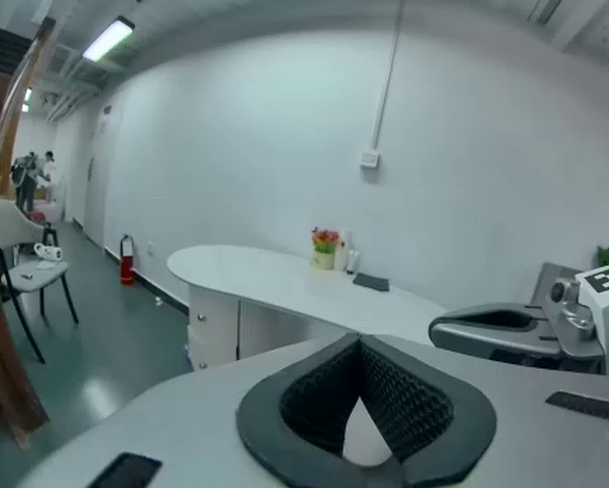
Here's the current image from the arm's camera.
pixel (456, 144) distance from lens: 772 millimetres.
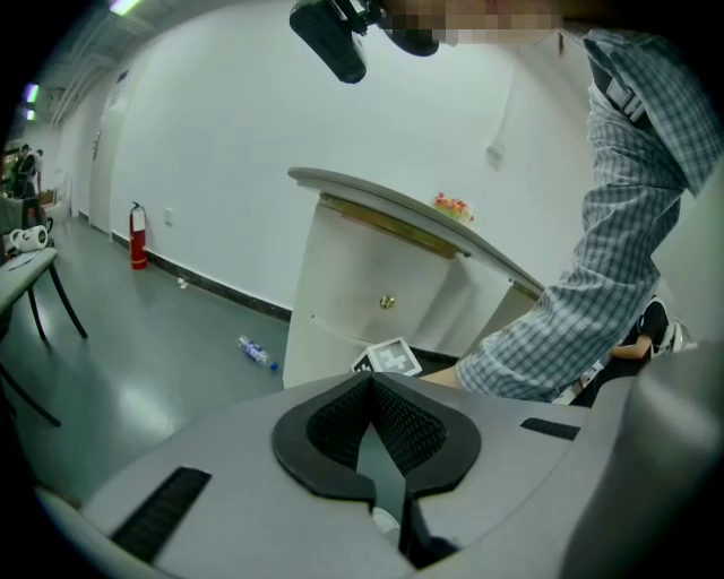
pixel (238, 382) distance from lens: 544 millimetres.
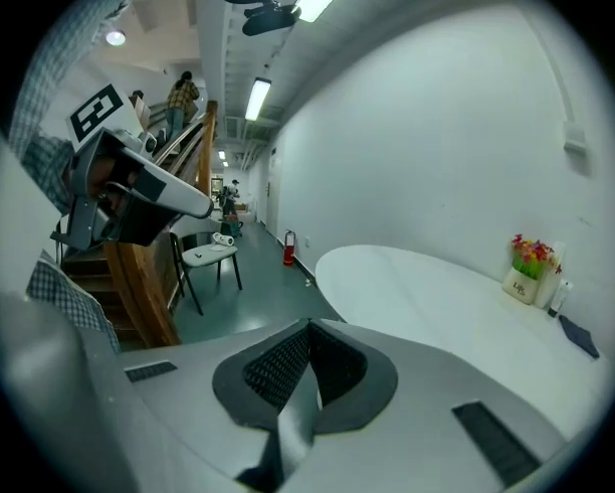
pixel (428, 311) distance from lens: 210 millimetres.
